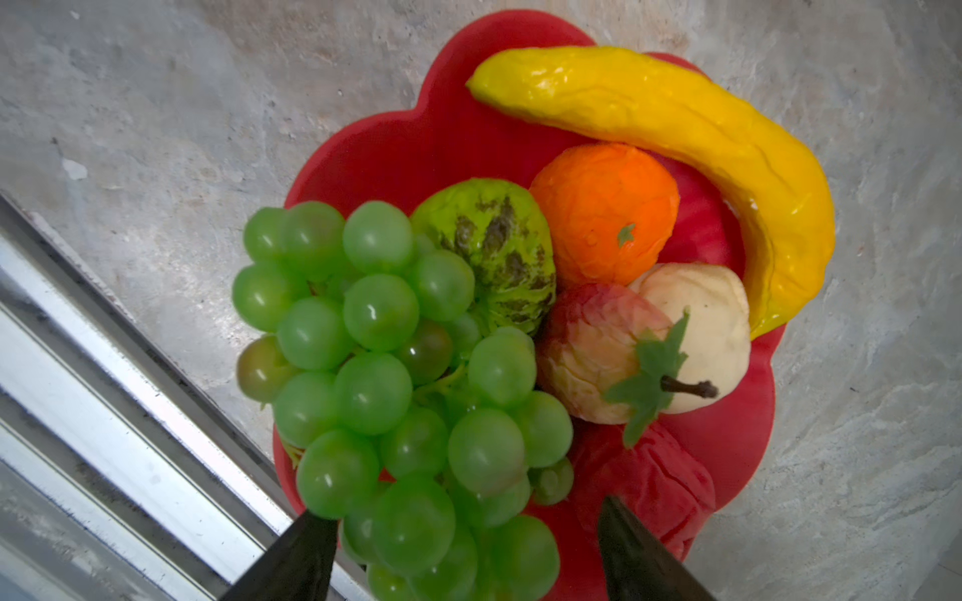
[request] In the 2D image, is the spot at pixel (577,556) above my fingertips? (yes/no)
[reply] No.
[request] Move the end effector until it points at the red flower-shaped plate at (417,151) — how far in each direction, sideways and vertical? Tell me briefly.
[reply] Go 22 mm to the left and 82 mm up.
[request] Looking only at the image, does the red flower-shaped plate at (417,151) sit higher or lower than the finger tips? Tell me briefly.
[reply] The red flower-shaped plate at (417,151) is higher in the image.
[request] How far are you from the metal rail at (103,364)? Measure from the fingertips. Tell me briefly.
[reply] 169 mm from the fingertips.
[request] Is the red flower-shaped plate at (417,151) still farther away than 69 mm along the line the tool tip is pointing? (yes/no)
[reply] yes
